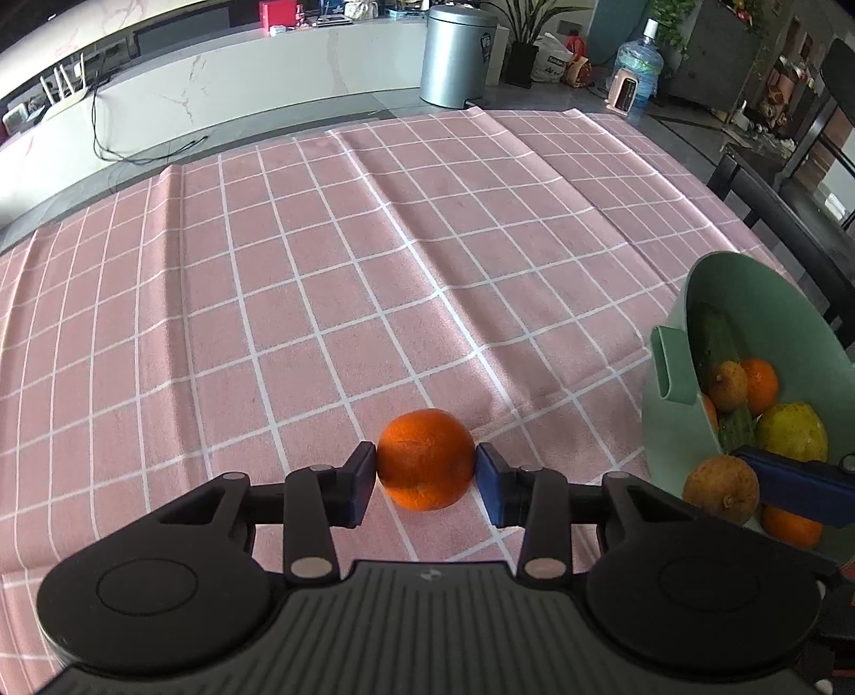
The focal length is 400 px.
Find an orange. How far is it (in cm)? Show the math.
Position in the image: (426, 449)
Edge pixels: (424, 409), (426, 510)
Apparent size = sqrt((426 - 424)**2 + (510 - 409)**2) = 101 px
Physical size ~ 3.8 cm
Distance = focal length * physical size / apparent size = 400 * 3.8 / 101 = 15.0 cm
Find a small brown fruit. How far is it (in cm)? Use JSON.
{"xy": [728, 382], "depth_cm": 15.9}
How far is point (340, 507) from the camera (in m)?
0.097
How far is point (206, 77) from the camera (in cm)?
94.8
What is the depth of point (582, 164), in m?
0.367
